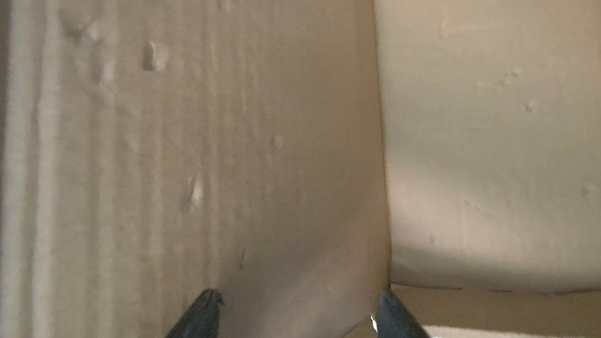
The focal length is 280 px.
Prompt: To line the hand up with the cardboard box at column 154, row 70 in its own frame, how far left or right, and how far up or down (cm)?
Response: 4.1 to the left / 6.8 up

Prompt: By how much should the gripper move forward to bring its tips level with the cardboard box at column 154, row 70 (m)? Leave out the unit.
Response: 0.024

